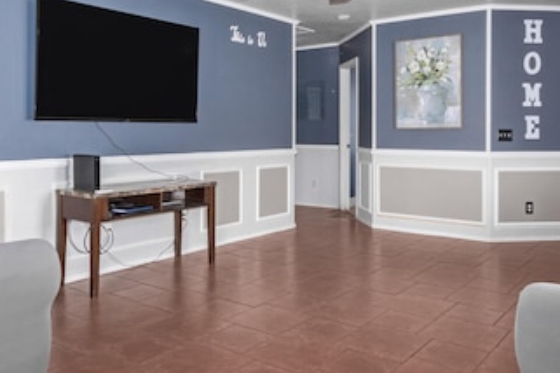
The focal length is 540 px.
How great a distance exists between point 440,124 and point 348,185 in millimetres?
2116

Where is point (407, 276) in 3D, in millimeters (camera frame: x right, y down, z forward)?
(979, 679, 4270)

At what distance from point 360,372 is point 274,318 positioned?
0.82 metres

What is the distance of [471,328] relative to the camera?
317cm

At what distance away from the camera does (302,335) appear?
9.95 ft

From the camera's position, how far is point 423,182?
6.02 metres

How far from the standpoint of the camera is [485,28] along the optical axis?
18.0 ft

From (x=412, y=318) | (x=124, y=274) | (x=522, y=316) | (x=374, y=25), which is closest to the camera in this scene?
(x=522, y=316)

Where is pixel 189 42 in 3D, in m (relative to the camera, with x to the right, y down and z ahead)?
(-0.81, -1.29, 4.71)

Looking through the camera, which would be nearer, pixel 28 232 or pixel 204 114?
pixel 28 232

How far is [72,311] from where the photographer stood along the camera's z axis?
3404mm

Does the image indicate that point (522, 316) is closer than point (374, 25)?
Yes

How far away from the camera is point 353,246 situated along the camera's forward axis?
211 inches

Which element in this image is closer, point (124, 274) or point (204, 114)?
point (124, 274)

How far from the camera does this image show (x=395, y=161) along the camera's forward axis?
20.3ft

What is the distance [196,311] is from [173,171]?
170 centimetres

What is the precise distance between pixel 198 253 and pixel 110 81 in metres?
1.79

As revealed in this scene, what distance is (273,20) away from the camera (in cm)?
579

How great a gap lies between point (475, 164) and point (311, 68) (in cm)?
315

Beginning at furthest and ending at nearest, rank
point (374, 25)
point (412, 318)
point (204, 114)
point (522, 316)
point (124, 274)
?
point (374, 25) → point (204, 114) → point (124, 274) → point (412, 318) → point (522, 316)

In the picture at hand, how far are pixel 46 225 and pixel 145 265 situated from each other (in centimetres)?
93

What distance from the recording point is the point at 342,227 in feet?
21.0

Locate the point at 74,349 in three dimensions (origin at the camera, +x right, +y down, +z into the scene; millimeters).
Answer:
(-1052, 822, 2826)
